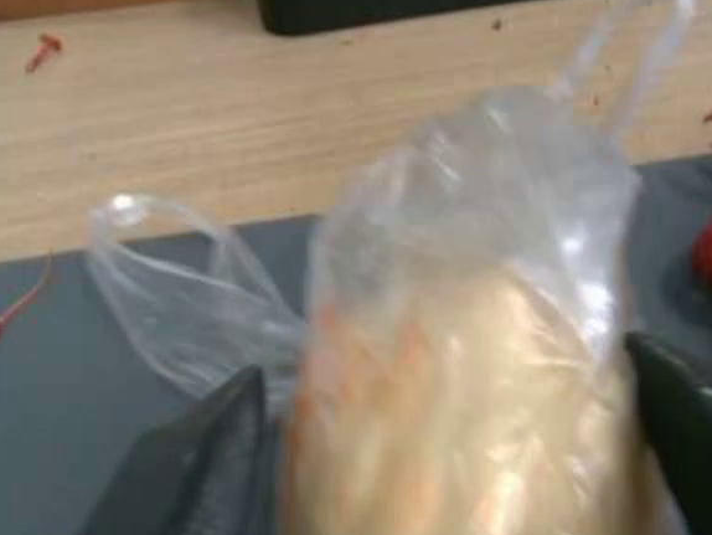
Identify whichever of pixel <128, 273> and pixel <209, 104> lies farther from the camera. Answer: pixel <209, 104>
How much distance lies between pixel <257, 220> and pixel <61, 135>, point to point? Answer in inches. Answer: 4.2
From where this photo was taken, how far away is pixel <53, 199>? Answer in inches. Answer: 9.4
Work out how far pixel <257, 220> is from the camera's viewpoint. Answer in inches. Answer: 8.8
How much distance separates the camera from pixel <155, 260>? Answer in inches. Answer: 8.2
Depth reading at pixel <61, 135>? Answer in inches. Answer: 10.6
